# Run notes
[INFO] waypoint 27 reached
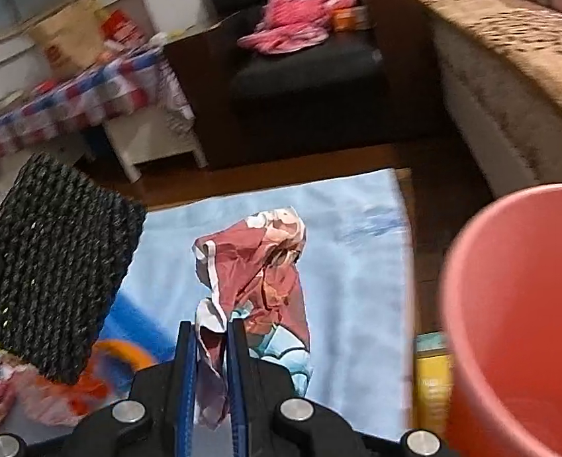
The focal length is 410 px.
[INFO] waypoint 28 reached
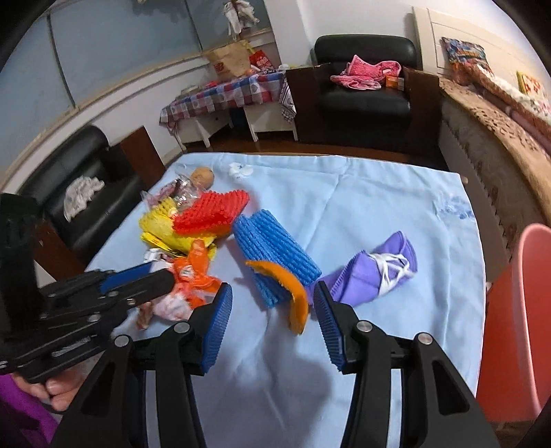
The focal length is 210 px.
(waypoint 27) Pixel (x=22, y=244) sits 6.3 inches from the camera.
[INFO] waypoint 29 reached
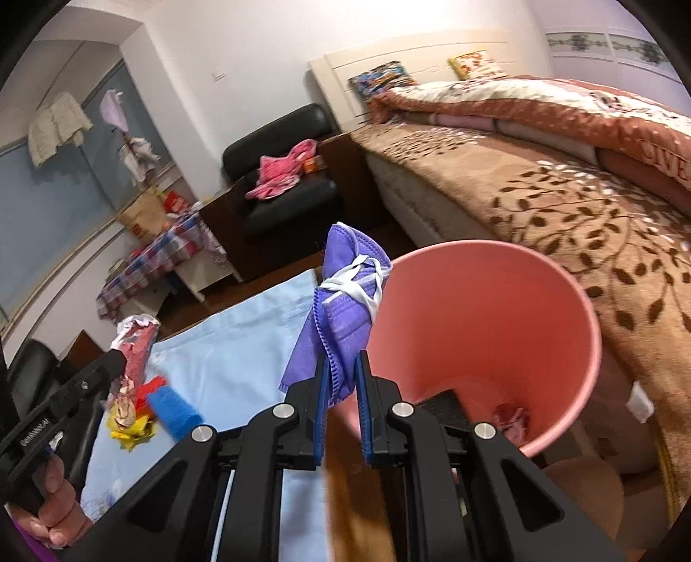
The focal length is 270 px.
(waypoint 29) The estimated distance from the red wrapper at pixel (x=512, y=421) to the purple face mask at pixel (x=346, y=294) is 11.7 inches.
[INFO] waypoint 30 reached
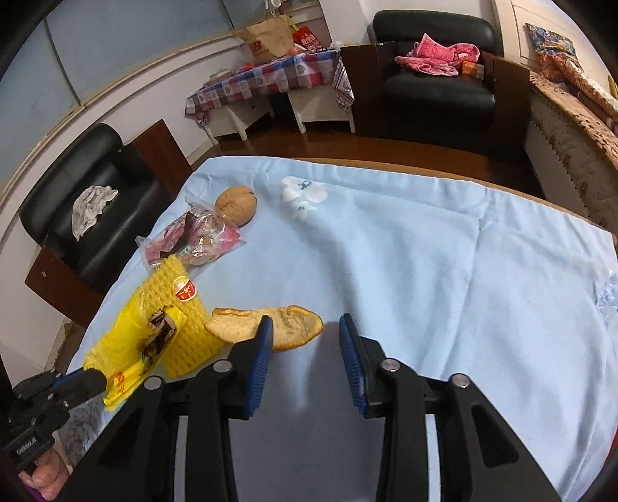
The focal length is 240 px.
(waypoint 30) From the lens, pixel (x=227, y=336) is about 5.2 inches away.
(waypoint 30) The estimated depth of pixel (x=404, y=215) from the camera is 6.4 inches.
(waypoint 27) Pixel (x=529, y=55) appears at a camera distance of 21.6 inches.
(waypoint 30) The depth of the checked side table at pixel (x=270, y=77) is 42.0 inches.
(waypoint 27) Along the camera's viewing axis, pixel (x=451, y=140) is 53.1 inches out.
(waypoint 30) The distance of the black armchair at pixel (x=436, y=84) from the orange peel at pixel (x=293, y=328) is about 47.1 inches.
